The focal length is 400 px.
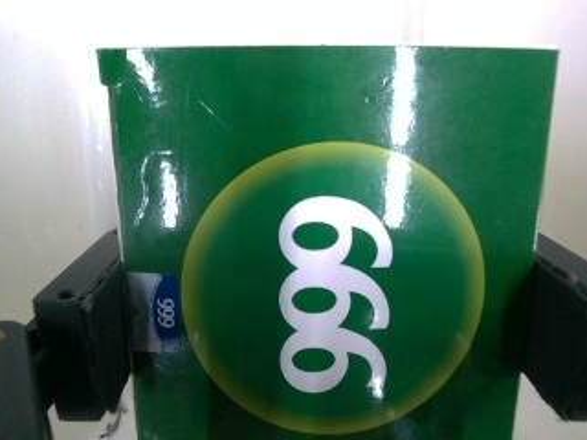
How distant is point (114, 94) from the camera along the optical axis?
2.74 inches

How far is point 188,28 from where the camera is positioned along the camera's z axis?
168mm

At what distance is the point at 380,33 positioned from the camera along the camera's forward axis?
0.601 feet

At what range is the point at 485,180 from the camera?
7.3cm

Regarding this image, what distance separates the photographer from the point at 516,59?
0.227 ft

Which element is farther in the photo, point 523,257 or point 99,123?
point 99,123

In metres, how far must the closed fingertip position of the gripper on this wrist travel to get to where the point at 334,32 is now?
0.11

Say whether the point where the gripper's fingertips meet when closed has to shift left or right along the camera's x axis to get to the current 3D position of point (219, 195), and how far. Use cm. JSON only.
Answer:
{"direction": "left", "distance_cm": 2.0}

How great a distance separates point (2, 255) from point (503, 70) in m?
0.19

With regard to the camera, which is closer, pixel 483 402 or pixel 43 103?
pixel 483 402

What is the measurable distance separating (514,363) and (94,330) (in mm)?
80

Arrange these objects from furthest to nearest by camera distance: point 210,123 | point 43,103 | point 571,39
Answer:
point 571,39
point 43,103
point 210,123

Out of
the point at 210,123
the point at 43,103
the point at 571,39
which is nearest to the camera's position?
the point at 210,123

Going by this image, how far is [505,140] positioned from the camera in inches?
2.84

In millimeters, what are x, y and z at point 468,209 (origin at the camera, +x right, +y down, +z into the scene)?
(32, -2, 74)

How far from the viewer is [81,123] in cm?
16.5

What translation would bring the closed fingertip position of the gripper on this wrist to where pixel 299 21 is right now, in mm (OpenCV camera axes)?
(-3, -95, 64)

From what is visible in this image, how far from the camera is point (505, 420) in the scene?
3.26 inches

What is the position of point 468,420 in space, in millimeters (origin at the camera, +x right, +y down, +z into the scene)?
(36, 41, 82)

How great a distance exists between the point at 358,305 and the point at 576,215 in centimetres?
19.7

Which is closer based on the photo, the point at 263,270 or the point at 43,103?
the point at 263,270

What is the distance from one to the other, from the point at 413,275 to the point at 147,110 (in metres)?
0.06

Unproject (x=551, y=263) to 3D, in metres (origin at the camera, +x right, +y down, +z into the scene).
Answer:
(0.048, 0.008, 0.075)

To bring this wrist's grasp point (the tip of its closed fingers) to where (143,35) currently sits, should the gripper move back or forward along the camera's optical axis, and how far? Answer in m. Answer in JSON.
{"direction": "forward", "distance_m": 0.052}

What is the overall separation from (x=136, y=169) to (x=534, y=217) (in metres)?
0.07

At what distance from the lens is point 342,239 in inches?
2.92

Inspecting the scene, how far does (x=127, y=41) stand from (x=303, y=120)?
13.0cm
